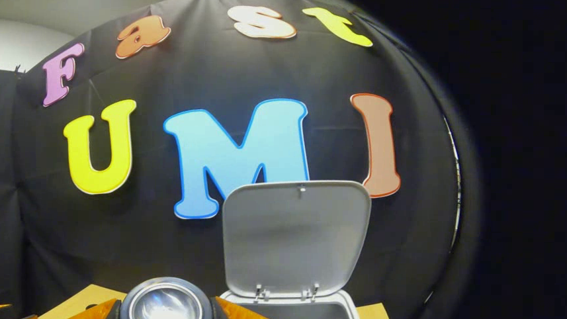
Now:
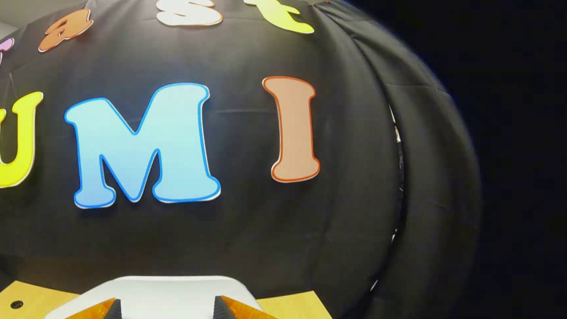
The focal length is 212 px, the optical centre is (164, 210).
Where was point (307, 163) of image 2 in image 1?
[391, 179]
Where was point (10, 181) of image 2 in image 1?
[103, 188]
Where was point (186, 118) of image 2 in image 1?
[288, 134]
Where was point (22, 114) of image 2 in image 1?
[113, 121]
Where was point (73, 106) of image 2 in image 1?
[171, 116]
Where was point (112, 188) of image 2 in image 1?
[216, 200]
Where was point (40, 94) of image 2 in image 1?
[132, 102]
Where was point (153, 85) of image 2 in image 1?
[251, 99]
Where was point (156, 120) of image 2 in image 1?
[259, 135]
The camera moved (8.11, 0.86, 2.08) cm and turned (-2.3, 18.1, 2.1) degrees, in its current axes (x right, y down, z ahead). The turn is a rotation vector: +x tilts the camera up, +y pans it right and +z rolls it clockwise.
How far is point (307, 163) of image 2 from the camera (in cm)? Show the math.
Match in image 1: (391, 179)
Lens distortion: too large to triangulate
Depth ≈ 40.0 cm
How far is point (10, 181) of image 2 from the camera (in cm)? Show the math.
Match in image 1: (103, 188)
Lens distortion: too large to triangulate
Depth ≈ 47.8 cm
